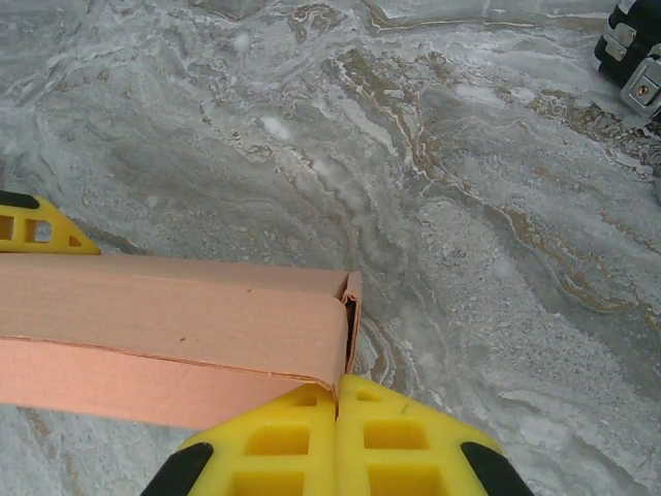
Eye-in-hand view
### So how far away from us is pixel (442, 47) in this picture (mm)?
~322 millimetres.

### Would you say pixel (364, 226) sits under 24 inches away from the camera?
Yes.

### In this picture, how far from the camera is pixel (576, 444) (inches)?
~8.1 inches.

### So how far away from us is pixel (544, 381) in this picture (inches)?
~8.7 inches.

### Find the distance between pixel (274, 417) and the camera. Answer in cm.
~7.3 centimetres.

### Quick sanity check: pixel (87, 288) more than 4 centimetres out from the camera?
Yes.

